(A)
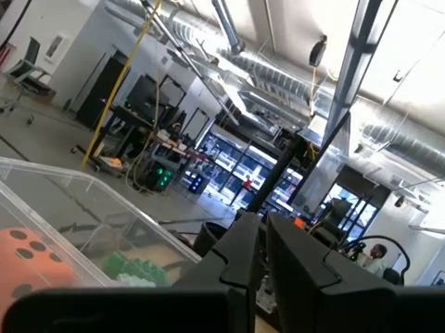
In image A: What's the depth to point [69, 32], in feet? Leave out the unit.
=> 16.6
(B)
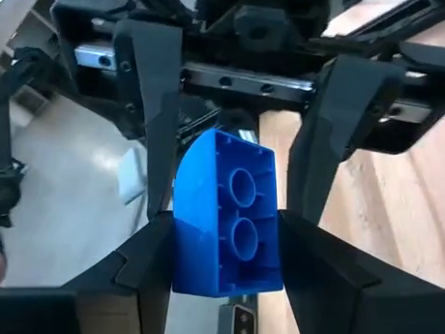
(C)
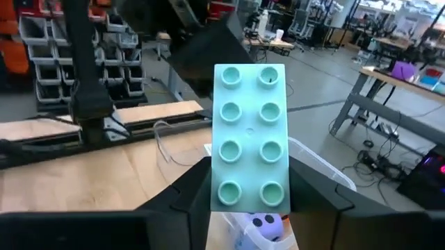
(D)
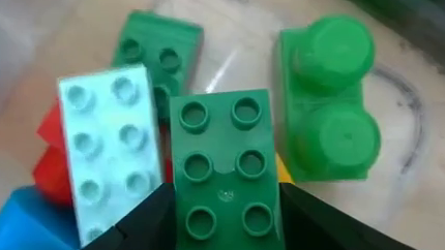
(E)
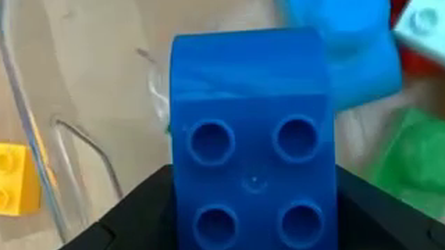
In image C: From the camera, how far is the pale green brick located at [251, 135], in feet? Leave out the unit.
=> 0.3
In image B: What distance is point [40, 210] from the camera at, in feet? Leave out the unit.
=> 12.3
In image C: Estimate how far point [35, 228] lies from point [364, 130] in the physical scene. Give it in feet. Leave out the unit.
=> 11.6
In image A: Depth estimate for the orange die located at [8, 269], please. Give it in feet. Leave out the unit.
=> 0.9
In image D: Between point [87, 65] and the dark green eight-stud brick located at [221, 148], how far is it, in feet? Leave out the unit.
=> 0.3
